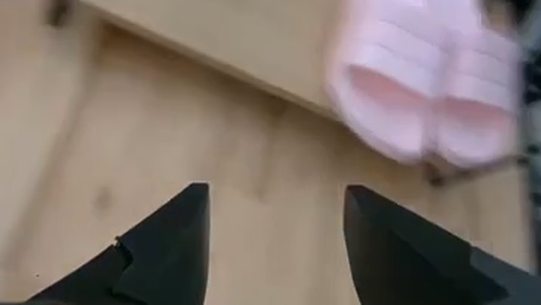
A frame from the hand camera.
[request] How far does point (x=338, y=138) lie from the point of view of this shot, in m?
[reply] 0.473 m
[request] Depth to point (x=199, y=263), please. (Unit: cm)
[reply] 9.0 cm
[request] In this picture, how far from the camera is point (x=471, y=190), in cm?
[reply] 53.9 cm
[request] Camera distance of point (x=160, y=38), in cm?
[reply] 36.2 cm
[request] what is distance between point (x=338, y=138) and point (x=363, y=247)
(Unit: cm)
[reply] 38.1 cm
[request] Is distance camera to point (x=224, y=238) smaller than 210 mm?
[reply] no
